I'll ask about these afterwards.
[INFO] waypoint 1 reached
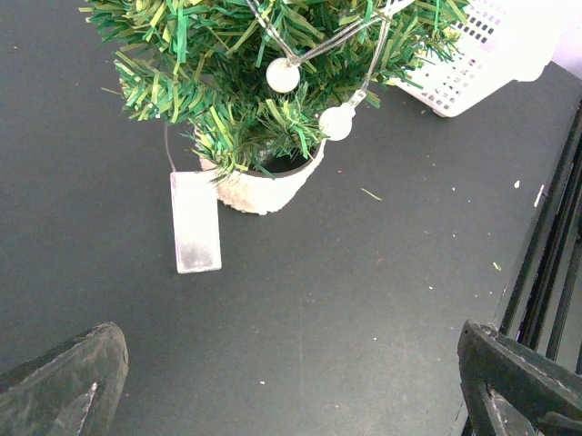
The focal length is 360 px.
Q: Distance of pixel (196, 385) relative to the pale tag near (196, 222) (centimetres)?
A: 12
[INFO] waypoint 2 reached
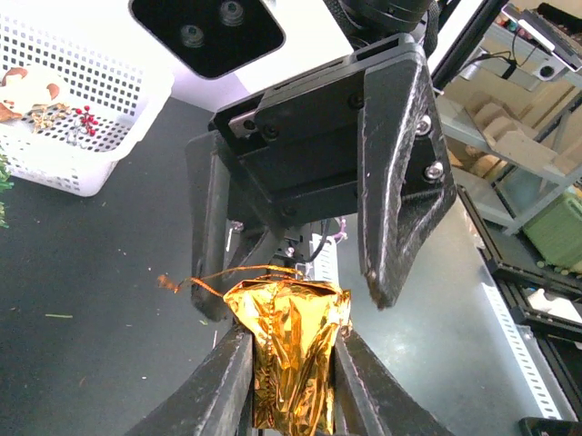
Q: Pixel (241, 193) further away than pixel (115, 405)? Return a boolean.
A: False
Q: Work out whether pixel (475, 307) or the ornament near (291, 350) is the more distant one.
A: pixel (475, 307)
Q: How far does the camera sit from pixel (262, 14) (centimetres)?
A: 12
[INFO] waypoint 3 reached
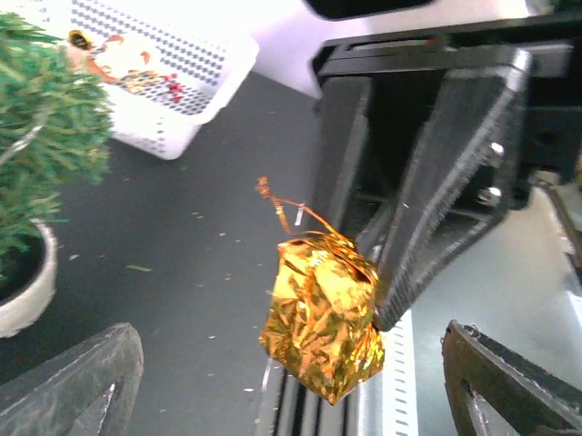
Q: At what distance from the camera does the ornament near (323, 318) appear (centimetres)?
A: 10
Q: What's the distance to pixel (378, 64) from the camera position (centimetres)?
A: 13
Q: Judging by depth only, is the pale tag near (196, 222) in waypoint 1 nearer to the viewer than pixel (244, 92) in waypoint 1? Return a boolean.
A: False
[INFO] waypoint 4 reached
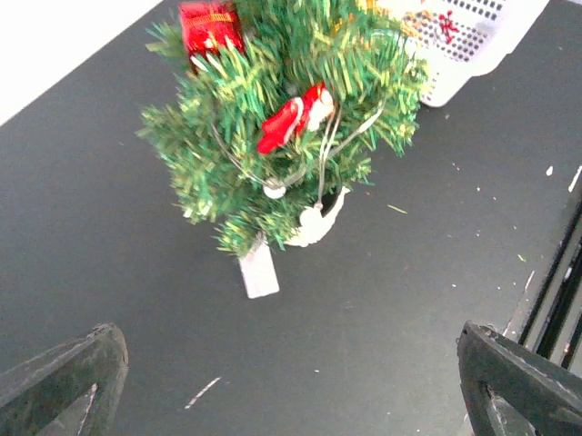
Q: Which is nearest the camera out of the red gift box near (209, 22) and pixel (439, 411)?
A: red gift box near (209, 22)
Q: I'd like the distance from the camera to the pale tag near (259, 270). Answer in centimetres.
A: 38
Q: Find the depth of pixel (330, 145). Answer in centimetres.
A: 22
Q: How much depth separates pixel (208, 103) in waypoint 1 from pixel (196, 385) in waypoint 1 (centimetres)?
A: 7
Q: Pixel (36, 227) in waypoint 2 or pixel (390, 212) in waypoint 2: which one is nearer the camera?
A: pixel (390, 212) in waypoint 2
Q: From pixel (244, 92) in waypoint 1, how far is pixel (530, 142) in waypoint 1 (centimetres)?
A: 46
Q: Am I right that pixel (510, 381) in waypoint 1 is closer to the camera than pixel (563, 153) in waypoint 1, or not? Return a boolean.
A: True
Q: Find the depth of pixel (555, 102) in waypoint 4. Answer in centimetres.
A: 49
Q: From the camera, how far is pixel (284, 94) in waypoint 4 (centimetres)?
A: 22
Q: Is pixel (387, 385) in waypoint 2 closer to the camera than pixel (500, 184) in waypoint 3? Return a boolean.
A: True
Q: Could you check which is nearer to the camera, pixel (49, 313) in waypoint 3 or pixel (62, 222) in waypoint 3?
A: pixel (49, 313) in waypoint 3
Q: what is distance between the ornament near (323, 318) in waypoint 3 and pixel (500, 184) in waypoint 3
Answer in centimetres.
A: 8
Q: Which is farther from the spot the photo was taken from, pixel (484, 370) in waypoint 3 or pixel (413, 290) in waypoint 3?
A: pixel (413, 290) in waypoint 3
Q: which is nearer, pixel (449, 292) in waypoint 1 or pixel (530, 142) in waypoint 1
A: pixel (449, 292) in waypoint 1
